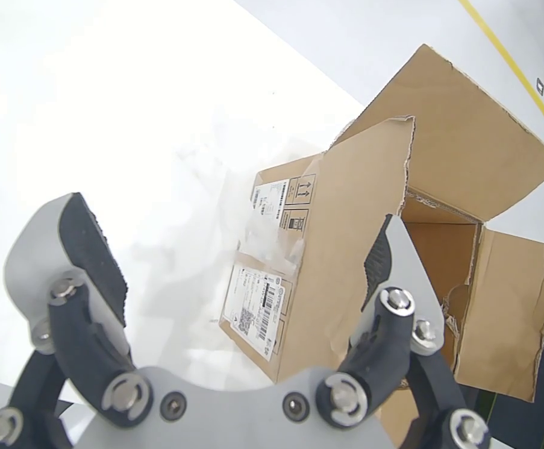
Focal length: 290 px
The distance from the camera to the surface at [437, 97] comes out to 26.5 cm.
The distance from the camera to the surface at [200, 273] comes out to 40.4 cm.
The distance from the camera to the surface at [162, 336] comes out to 38.2 cm.
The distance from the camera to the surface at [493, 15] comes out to 195.0 cm.
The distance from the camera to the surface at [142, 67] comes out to 34.9 cm.
